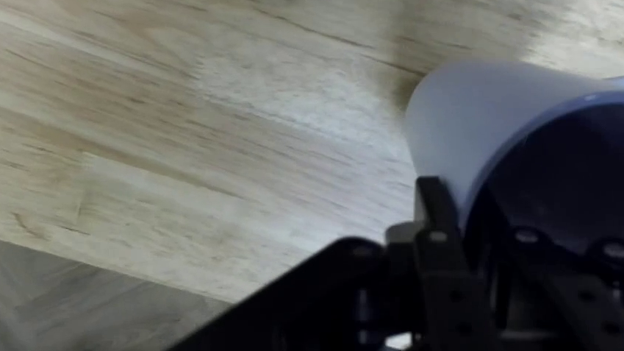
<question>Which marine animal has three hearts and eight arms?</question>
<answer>The octopus</answer>
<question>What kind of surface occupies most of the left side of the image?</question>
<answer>It is a light-coloured wooden surface with visible grain.</answer>
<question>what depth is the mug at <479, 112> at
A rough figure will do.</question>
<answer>7 inches.</answer>
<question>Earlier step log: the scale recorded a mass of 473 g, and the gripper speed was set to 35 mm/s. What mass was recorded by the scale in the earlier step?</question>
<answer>The scale recorded a mass of 473 g.</answer>
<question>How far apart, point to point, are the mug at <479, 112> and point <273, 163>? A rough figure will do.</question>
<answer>6 inches.</answer>
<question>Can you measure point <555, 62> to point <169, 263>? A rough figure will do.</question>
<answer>10 inches.</answer>
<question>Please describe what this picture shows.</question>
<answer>A black robotic gripper is positioned at the rim of a white, cup-like object with a dark interior, above a pale wooden surface.</answer>
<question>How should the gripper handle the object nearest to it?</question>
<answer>It should hold the white, cup-like object by its rim or wall with a gentle, steady grip to avoid dropping or cracking it.</answer>
